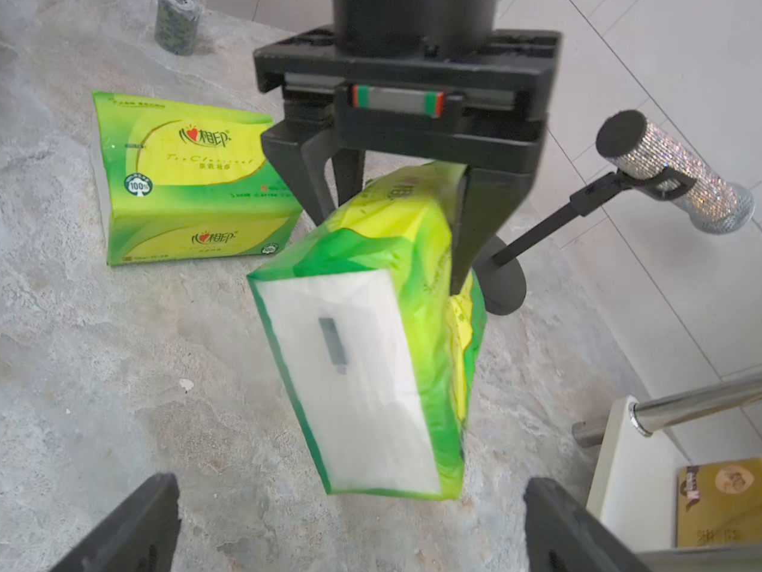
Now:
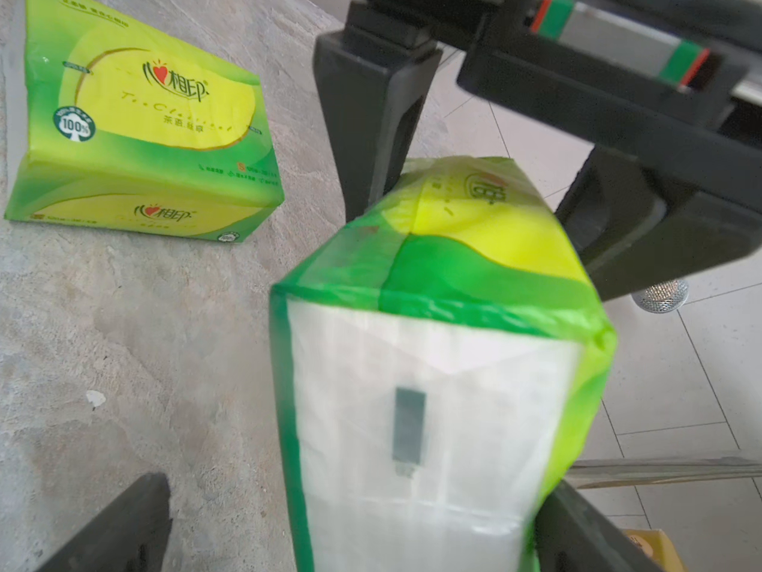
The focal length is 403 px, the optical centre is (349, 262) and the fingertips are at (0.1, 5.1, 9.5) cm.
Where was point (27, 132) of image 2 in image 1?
[109, 198]
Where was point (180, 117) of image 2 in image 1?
[211, 162]
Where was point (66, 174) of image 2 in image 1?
[139, 221]
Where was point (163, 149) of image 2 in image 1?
[202, 188]
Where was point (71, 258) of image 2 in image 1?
[155, 286]
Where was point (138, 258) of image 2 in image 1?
[203, 278]
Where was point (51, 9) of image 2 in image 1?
[113, 111]
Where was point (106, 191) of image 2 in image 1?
[168, 228]
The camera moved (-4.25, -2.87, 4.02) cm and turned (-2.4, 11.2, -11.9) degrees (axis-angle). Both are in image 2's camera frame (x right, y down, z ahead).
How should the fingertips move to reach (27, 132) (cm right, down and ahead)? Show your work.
Same point in image 1: (109, 198)
Lens distortion: small, but non-square pixels can throw off triangulation
Estimated depth ≈ 17.2 cm
Right of the camera ≈ -13.8 cm
Down from the camera ≈ -5.2 cm
From the fingertips = (right, down, depth) − fingertips = (-13.8, -5.2, 17.2) − (0.1, 5.1, 9.5) = (-13.9, -10.3, 7.7) cm
Would the fingertips close on that exact spot? no
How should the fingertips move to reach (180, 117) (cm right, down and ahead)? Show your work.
Same point in image 1: (211, 162)
Lens distortion: small
Corrected for the turn = (211, 162) rotated by (2.4, -11.2, 11.9) degrees = (142, 96)
Parallax in x = 142 − 180 = -38 px
Pixels from centre = 142 − 349 = -207 px
Depth = (focal length × move right − pixels from centre × move ahead) ÷ parallax = (403 × (-4.25) − (-207) × 4.02) ÷ (-38) = (-1712.75 − (-832.14)) ÷ (-38) = -880.61 ÷ (-38) = 23.2 cm
Right of the camera ≈ -9.7 cm
Down from the camera ≈ -7.7 cm
From the fingertips = (right, down, depth) − fingertips = (-9.7, -7.7, 23.2) − (0.1, 5.1, 9.5) = (-9.8, -12.8, 13.7) cm
Would the fingertips close on that exact spot? no
